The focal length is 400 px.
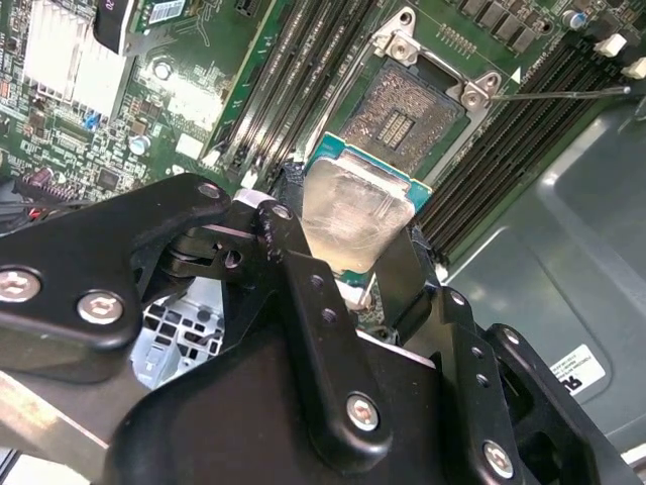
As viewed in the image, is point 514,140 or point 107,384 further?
point 514,140

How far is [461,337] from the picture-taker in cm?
9.6

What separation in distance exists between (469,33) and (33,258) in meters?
0.205

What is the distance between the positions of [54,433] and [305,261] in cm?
5.5

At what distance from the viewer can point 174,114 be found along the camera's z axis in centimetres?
21.9

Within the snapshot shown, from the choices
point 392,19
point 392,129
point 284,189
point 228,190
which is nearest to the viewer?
point 284,189

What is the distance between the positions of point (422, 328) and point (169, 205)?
74mm

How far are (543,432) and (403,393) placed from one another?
39 mm

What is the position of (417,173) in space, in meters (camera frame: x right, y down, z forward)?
(0.056, -0.039, 0.234)

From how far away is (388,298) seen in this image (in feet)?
0.458

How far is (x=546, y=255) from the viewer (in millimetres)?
210

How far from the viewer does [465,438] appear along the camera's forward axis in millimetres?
68

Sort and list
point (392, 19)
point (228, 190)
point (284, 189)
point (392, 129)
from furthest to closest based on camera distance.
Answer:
point (228, 190)
point (392, 129)
point (392, 19)
point (284, 189)

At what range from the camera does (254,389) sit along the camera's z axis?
64 millimetres

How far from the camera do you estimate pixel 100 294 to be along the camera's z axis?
6.2 cm

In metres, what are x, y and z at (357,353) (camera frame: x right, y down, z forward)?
(0.007, 0.021, 0.074)

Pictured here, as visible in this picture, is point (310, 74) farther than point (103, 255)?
Yes

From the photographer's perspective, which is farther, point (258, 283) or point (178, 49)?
point (178, 49)

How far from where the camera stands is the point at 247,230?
0.366ft

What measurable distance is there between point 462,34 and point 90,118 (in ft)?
0.659

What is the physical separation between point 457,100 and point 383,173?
10.0 cm

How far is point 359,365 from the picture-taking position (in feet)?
0.233

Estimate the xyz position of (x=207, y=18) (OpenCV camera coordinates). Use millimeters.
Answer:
(-55, -107, 192)
